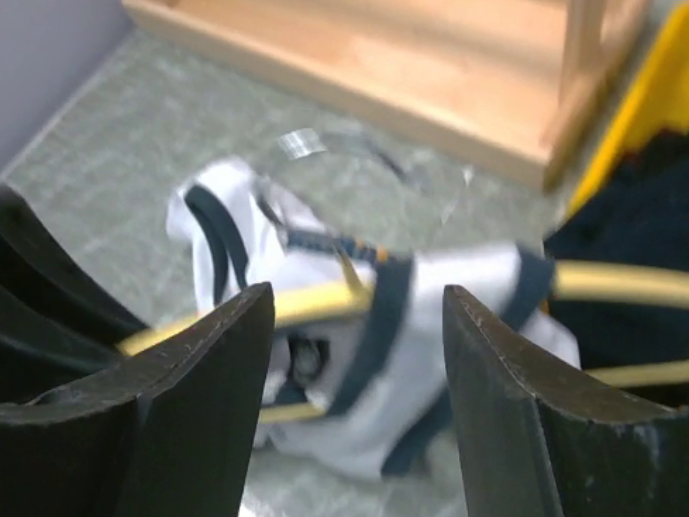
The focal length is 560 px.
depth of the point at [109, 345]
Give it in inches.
9.9 inches from the camera.

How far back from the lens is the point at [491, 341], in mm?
Close to 99 millimetres.

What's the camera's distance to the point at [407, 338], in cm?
Depth: 22.8 centimetres.

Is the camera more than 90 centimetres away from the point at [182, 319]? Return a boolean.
false

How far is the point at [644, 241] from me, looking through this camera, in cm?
The depth is 34.9 centimetres.

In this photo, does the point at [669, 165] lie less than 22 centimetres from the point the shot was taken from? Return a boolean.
false

